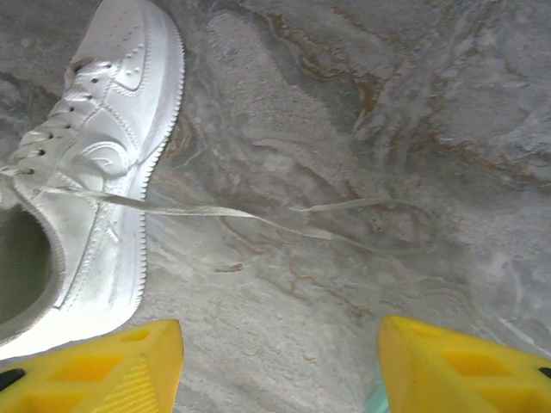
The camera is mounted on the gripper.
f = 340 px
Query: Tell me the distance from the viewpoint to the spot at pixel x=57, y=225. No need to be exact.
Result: 0.20 meters.
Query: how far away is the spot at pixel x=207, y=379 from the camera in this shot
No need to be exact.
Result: 0.26 meters.
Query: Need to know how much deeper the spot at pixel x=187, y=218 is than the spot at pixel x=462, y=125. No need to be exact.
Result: 0.04 meters.
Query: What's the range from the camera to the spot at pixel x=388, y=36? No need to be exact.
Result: 0.26 meters.
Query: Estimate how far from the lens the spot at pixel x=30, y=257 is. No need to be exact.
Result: 0.23 meters.
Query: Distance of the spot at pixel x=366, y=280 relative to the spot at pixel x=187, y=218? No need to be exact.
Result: 0.15 meters.
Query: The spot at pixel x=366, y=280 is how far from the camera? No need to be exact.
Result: 0.24 meters.
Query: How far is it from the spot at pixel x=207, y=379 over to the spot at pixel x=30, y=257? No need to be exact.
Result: 0.16 meters.
